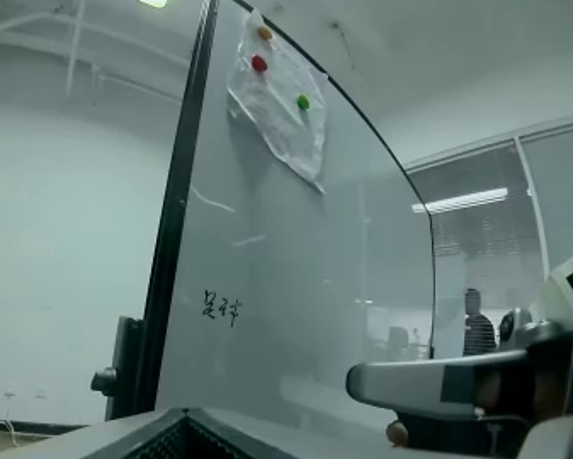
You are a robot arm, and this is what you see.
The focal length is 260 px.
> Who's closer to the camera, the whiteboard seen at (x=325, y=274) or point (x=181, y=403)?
Point (x=181, y=403)
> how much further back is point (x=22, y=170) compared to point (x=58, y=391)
20.5 centimetres
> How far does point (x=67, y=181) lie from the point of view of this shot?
152.1 centimetres
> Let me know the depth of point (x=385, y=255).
63.9 centimetres
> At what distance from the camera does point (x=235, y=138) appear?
30.8 centimetres
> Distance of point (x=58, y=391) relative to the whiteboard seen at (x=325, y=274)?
199.4 centimetres
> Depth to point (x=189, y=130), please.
25.7 centimetres
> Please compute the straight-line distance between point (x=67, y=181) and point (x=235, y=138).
201.6 centimetres
